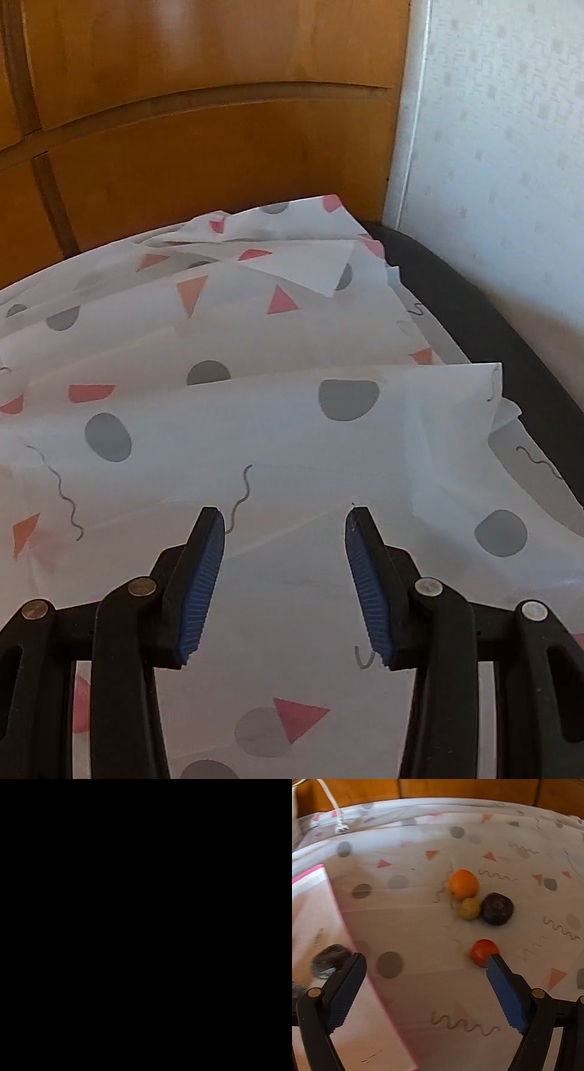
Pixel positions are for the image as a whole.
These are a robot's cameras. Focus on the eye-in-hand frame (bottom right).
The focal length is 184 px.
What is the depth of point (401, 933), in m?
0.21
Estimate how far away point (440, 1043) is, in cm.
13.6
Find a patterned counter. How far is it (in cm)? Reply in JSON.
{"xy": [427, 846], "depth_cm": 32.6}
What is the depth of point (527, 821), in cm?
34.6
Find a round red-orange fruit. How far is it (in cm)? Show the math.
Position in the image: (483, 951)
Edge pixels: (472, 961), (493, 941)
Span in pixels = √((493 − 472)² + (961 − 941)²) = 29 px
True span ≈ 2.9 cm
Depth = focal length × true span ÷ span in pixels = 184 × 2.9 ÷ 29 = 18.4 cm
